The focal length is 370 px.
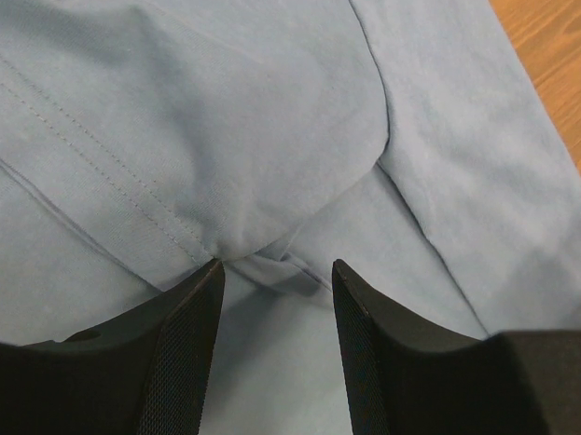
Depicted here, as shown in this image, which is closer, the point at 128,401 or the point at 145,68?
the point at 128,401

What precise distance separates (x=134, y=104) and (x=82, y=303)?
78 millimetres

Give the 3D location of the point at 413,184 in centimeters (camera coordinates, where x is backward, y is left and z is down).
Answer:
(-18.6, -6.3, -1.7)

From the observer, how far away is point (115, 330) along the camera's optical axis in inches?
3.09

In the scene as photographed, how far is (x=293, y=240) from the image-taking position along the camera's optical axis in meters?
0.16

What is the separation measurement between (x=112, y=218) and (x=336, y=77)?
0.369 feet

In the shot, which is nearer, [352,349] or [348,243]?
[352,349]

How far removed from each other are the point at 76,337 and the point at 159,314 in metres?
0.02

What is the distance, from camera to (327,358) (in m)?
0.17

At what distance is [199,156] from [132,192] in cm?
2.8

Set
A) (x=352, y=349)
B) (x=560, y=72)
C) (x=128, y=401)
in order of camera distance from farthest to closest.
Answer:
(x=560, y=72), (x=352, y=349), (x=128, y=401)

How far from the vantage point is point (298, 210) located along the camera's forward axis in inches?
6.30

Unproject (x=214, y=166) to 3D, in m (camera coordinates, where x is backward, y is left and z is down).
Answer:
(-0.144, 0.030, -0.020)

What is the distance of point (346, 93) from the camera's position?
16.8cm

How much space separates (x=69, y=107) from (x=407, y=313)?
13.2 cm

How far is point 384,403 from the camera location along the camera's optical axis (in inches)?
2.51

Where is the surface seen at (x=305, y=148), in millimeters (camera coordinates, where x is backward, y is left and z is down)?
(-159, -6, -30)

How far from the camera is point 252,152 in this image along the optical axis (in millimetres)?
149

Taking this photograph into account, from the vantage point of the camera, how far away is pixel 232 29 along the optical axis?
5.87 inches

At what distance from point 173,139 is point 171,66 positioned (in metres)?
0.03

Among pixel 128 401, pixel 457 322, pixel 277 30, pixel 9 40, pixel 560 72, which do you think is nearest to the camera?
pixel 128 401

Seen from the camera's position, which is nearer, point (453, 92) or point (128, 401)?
point (128, 401)

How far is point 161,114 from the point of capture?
0.14 m
